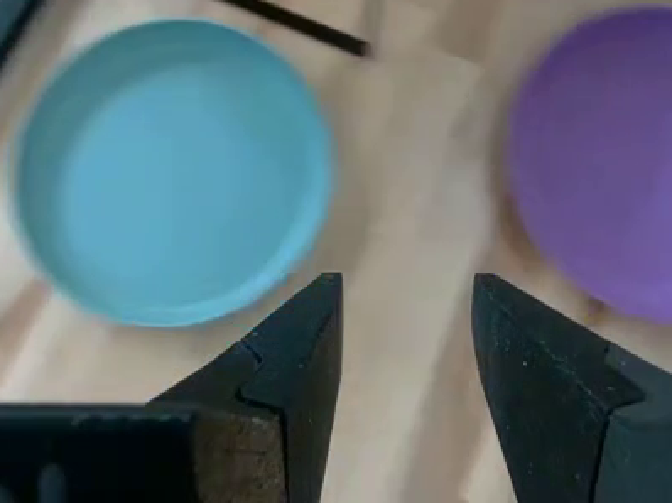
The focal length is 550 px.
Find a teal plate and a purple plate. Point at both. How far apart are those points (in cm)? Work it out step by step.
Teal plate: at (176, 156), depth ≈ 33.8 cm
Purple plate: at (671, 181), depth ≈ 34.5 cm
Gap in the image plane ≈ 31.1 cm
Depth gap = 34.5 − 33.8 = 0.7 cm
Straight-line distance = √(gap in the image plane² + depth gap²) = √(31.1² + 0.7²) = 31.1 cm
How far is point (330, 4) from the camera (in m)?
0.36
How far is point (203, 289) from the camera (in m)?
0.32
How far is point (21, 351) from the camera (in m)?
0.32
